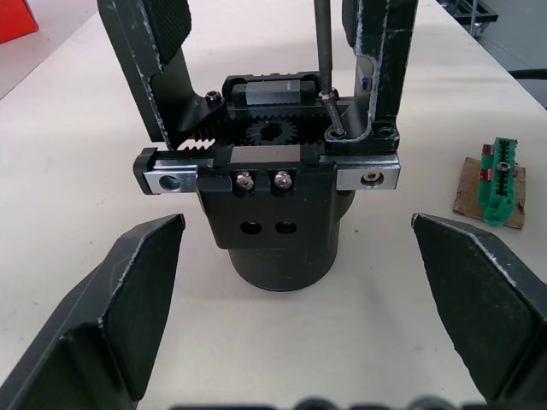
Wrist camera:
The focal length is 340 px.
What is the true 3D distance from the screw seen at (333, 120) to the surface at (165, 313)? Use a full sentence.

The 3D distance between the screw seen at (333, 120) and the surface at (165, 313) comes to 6.7 cm.

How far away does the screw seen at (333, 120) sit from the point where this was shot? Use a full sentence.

The camera sees the screw seen at (333, 120) at a depth of 9.0 cm.

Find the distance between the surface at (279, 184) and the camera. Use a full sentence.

In this image, the depth of the surface at (279, 184) is roughly 8.3 cm.

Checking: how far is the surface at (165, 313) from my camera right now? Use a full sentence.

The surface at (165, 313) lies at roughly 8.5 cm from the camera.

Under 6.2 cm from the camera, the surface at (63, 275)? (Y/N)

N

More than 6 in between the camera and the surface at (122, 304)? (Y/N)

N

